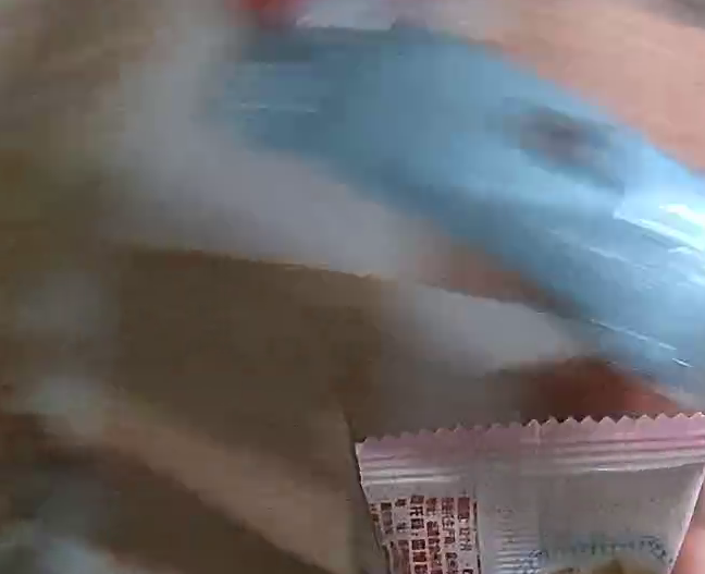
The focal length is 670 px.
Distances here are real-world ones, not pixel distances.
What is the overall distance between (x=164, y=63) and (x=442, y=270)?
0.251ft

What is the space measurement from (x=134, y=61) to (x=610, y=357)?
0.12 meters

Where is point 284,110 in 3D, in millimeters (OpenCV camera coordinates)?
(-14, -34, 126)

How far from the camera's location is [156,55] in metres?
0.14

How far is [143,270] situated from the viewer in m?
0.13

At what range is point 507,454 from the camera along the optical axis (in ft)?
0.29

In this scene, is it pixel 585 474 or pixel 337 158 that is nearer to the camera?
pixel 585 474

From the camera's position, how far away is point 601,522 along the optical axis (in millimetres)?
84

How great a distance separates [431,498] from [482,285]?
39 millimetres

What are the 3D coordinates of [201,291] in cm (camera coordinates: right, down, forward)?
(-2.9, 0.0, 12.9)

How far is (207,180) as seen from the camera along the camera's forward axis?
13.1cm

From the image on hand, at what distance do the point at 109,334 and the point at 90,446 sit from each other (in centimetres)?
2.3

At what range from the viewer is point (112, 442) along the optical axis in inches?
5.18

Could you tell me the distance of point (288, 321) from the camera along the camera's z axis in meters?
0.12

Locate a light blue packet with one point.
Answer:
(537, 198)

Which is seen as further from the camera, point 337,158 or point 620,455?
point 337,158

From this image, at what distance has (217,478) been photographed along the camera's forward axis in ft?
0.41
